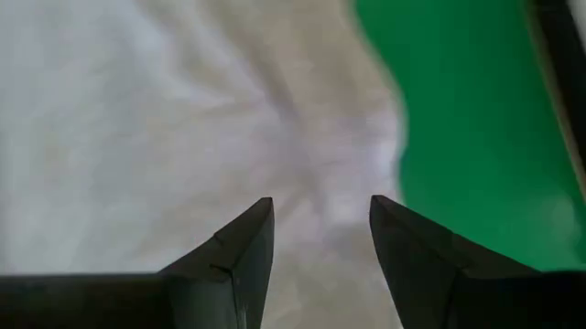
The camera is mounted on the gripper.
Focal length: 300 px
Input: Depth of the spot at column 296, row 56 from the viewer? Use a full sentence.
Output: From the viewpoint of this photo, the spot at column 296, row 56 is 214 mm away.
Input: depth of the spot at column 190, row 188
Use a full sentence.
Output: Relative to the camera, the spot at column 190, row 188 sits at a depth of 194 mm.
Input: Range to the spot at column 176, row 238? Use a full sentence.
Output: The image puts the spot at column 176, row 238 at a depth of 187 mm.
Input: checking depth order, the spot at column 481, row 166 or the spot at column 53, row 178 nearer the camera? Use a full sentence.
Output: Of the spot at column 53, row 178 and the spot at column 481, row 166, the one nearer the lens is the spot at column 53, row 178.
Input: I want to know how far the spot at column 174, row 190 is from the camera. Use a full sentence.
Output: The spot at column 174, row 190 lies at roughly 192 mm from the camera.
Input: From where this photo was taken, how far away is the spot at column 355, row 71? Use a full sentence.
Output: The spot at column 355, row 71 appears at a camera distance of 219 mm.
